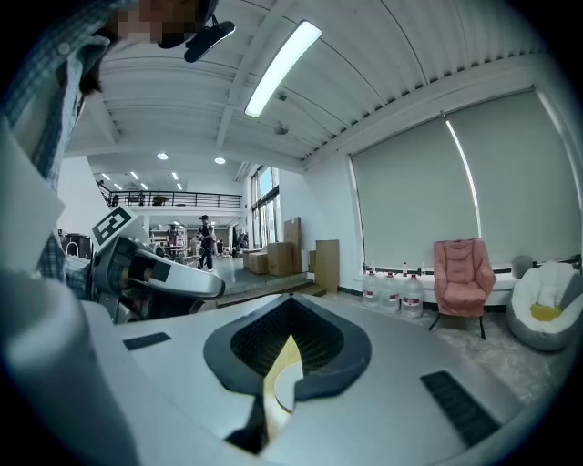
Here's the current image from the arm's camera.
Which one is less deep in the scene, the spot at (285, 189) or the spot at (405, 291)?
the spot at (405, 291)
Estimate the camera's range to the spot at (236, 286).
approximately 7.2 ft
Find the distance between the spot at (318, 292) and the camera.
approximately 7.2 ft
Find the depth of the spot at (372, 146).
approximately 6.0 ft
Give me the range from the camera to the spot at (335, 256).
approximately 7.7 ft
